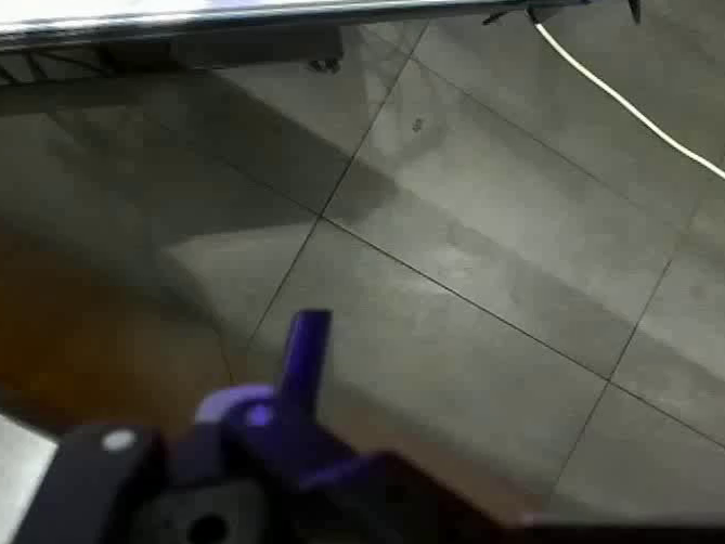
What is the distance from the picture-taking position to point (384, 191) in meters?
1.29

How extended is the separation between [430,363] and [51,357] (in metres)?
0.58

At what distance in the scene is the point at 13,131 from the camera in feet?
3.85

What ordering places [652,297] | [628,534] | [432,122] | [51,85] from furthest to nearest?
[652,297] → [432,122] → [51,85] → [628,534]

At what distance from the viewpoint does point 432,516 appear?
87 mm

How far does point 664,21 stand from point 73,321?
1126 mm

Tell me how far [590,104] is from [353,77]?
42.1cm

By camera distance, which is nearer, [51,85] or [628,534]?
[628,534]

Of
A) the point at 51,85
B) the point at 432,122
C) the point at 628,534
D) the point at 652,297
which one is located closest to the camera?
the point at 628,534

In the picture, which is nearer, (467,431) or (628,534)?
(628,534)

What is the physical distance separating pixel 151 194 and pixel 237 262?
0.540 feet

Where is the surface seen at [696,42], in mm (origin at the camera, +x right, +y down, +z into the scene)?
(613, -421, 1423)

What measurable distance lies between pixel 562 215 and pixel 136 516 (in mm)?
1323

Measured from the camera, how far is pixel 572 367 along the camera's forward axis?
4.525 ft

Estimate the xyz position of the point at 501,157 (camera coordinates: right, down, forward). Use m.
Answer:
(0.235, -0.194, 1.331)

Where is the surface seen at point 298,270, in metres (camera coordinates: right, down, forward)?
(-0.100, -0.003, 1.267)

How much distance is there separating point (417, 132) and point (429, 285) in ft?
0.83

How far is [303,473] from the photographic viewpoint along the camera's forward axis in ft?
0.33

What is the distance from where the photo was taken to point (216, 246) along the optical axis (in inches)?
48.74

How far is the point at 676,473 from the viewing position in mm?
1431

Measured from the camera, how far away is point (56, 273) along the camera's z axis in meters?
1.19

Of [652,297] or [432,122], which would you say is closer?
[432,122]

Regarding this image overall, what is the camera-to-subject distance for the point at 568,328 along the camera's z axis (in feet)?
4.51
